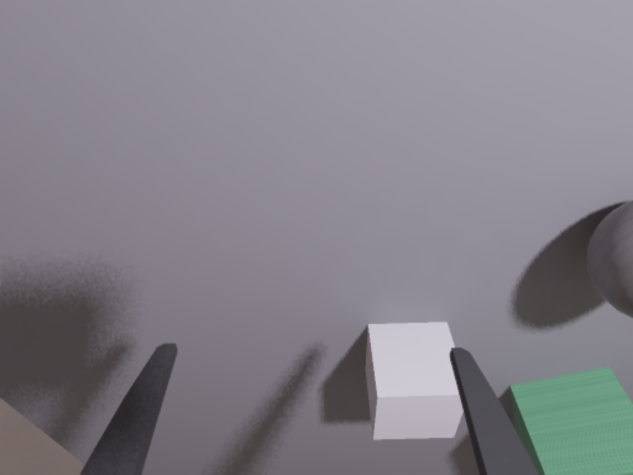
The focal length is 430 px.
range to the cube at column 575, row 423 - 25 cm
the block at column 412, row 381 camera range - 21 cm
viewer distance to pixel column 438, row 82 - 15 cm
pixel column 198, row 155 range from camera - 17 cm
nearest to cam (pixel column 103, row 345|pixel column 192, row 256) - pixel column 192, row 256
